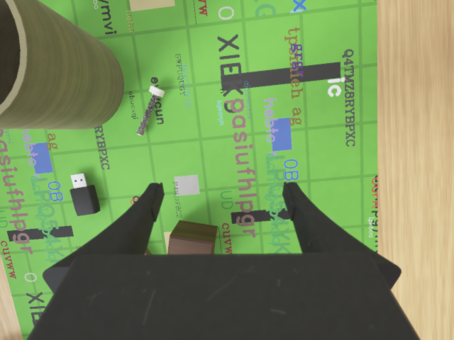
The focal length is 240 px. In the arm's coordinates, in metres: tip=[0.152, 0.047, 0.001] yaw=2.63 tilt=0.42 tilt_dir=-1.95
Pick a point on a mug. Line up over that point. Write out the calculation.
Mug: at (53, 71)
Spot straight below the gripper: (227, 169)
Offset right in the picture ≈ -0.087 m
Offset up in the picture ≈ 0.063 m
Picture right, in the arm's axes = (cos(yaw), sin(yaw)) = (cos(2.63), sin(2.63)) = (-0.872, 0.490)
Picture up, in the arm's axes = (-sin(yaw), cos(yaw)) = (-0.490, -0.872)
Move = offset right * picture right + offset up * picture up = -0.087 * (-0.872, 0.490) + 0.063 * (-0.490, -0.872) = (0.045, -0.098) m
Goal = tip + move = (0.152, 0.047) + (0.045, -0.098) = (0.197, -0.051) m
Length of the move = sqrt(0.045^2 + (-0.098)^2) = 0.108 m
Lined up already (within 0.02 m)? 0.108 >= 0.02, so no
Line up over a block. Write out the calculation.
Block: at (192, 239)
Spot straight below the gripper: (227, 169)
Offset right in the picture ≈ -0.025 m
Offset up in the picture ≈ -0.049 m
Picture right, in the arm's axes = (cos(yaw), sin(yaw)) = (cos(2.63), sin(2.63)) = (-0.872, 0.490)
Picture up, in the arm's axes = (-sin(yaw), cos(yaw)) = (-0.490, -0.872)
Move = offset right * picture right + offset up * picture up = -0.025 * (-0.872, 0.490) + (-0.049) * (-0.490, -0.872) = (0.046, 0.030) m
Goal = tip + move = (0.152, 0.047) + (0.046, 0.030) = (0.198, 0.077) m
Length of the move = sqrt(0.046^2 + 0.030^2) = 0.055 m
Lined up already (within 0.02 m)? 0.055 >= 0.02, so no
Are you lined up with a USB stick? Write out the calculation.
USB stick: at (84, 195)
Spot straight below the gripper: (227, 169)
Offset right in the picture ≈ -0.122 m
Offset up in the picture ≈ -0.023 m
Picture right, in the arm's axes = (cos(yaw), sin(yaw)) = (cos(2.63), sin(2.63)) = (-0.872, 0.490)
Picture up, in the arm's axes = (-sin(yaw), cos(yaw)) = (-0.490, -0.872)
Move = offset right * picture right + offset up * picture up = -0.122 * (-0.872, 0.490) + (-0.023) * (-0.490, -0.872) = (0.118, -0.040) m
Goal = tip + move = (0.152, 0.047) + (0.118, -0.040) = (0.270, 0.007) m
Length of the move = sqrt(0.118^2 + (-0.040)^2) = 0.125 m
Lined up (within 0.02 m)? 0.125 >= 0.02, so no
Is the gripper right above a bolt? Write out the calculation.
Bolt: at (150, 109)
Spot straight below the gripper: (227, 169)
Offset right in the picture ≈ -0.062 m
Offset up in the picture ≈ 0.050 m
Picture right, in the arm's axes = (cos(yaw), sin(yaw)) = (cos(2.63), sin(2.63)) = (-0.872, 0.490)
Picture up, in the arm's axes = (-sin(yaw), cos(yaw)) = (-0.490, -0.872)
Move = offset right * picture right + offset up * picture up = -0.062 * (-0.872, 0.490) + 0.050 * (-0.490, -0.872) = (0.030, -0.074) m
Goal = tip + move = (0.152, 0.047) + (0.030, -0.074) = (0.182, -0.027) m
Length of the move = sqrt(0.030^2 + (-0.074)^2) = 0.080 m
Lined up (within 0.02 m)? 0.080 >= 0.02, so no
